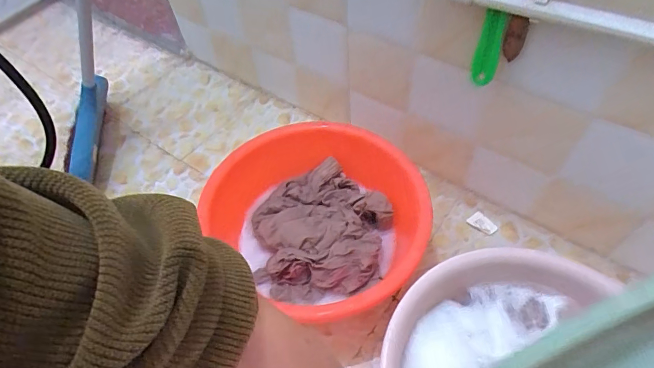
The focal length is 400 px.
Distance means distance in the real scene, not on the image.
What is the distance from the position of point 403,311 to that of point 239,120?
70.7cm

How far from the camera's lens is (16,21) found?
130.5 centimetres

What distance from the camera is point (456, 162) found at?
0.856 metres

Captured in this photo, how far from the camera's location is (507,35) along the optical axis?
0.579m

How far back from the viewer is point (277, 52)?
41.79 inches

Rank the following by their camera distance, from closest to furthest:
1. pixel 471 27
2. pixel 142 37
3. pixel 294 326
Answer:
pixel 294 326, pixel 471 27, pixel 142 37

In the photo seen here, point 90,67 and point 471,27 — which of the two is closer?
point 471,27

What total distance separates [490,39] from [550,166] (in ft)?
0.960

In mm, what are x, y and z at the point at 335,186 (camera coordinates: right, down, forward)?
(17, 5, 841)

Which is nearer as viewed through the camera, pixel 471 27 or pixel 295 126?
pixel 471 27

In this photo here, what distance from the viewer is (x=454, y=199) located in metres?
0.877

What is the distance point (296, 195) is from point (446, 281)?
358 millimetres

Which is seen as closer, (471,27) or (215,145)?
(471,27)

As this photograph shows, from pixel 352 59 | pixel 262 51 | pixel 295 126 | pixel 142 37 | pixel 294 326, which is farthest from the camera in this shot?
pixel 142 37

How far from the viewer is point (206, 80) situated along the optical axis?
1189 mm

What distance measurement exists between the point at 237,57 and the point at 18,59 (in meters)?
0.762

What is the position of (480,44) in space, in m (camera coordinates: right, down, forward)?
(0.236, -0.213, 0.615)

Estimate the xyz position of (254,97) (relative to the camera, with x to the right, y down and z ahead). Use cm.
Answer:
(-19.9, -23.6, 110.6)

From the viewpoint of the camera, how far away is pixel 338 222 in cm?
78.1

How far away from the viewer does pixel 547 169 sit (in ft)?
2.472

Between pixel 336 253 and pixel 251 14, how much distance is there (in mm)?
636

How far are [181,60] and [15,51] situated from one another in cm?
60.6

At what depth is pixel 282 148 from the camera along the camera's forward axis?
83.7 cm
